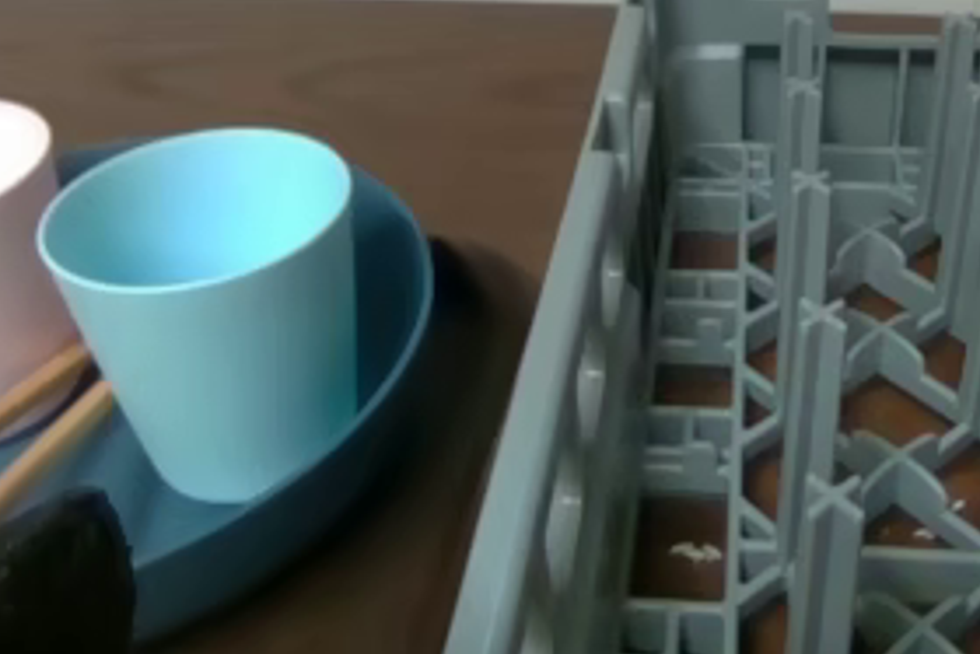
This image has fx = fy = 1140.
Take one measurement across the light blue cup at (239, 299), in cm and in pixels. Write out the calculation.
Physical size ≈ 6.6 cm
Opposite edges: (103, 368), (350, 245)
Size in pixels = √((350 - 103)² + (368 - 245)²) = 276 px
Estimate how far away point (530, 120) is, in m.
0.51
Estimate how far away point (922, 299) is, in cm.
35.0
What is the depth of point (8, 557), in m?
0.08
